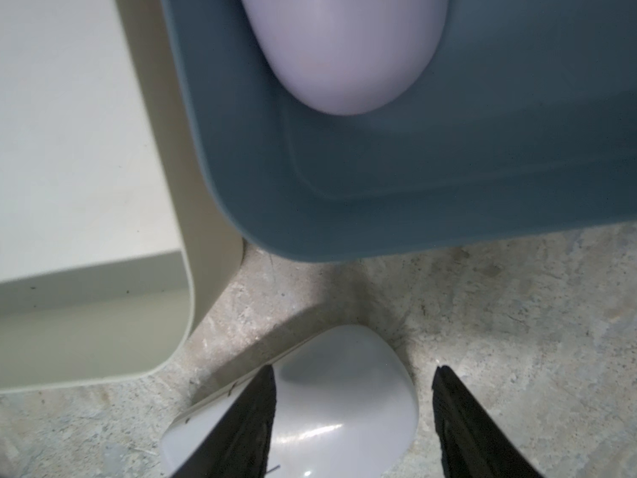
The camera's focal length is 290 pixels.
Prompt: To center the gripper's aim on the white mouse at pixel <348, 27>, which vertical direction in the camera picture?
[A] down
[B] up
Response: [B] up

Prompt: How far do I shift left or right to line up with the blue tray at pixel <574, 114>?
[A] left 3.0 inches
[B] right 3.0 inches
Response: [B] right 3.0 inches

Prompt: By how much should the gripper move forward to bring its tips level with the blue tray?
[A] 0.9 inches
[B] 1.5 inches
Response: [B] 1.5 inches

